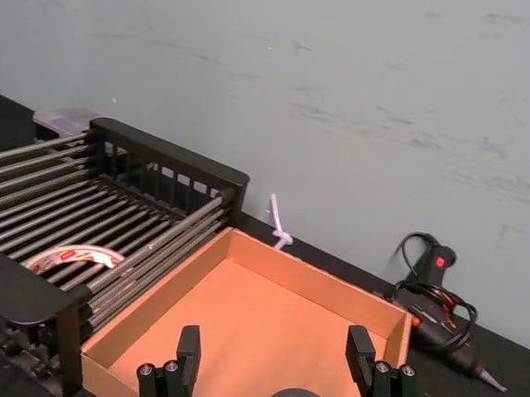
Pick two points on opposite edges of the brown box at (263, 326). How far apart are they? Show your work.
Actual span: about 26.1 cm
Edge pixels: (106, 326), (410, 326)
Apparent span = 410 - 106 = 304 px
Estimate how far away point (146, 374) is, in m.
0.150
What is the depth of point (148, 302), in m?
0.294
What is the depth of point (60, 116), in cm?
52.5
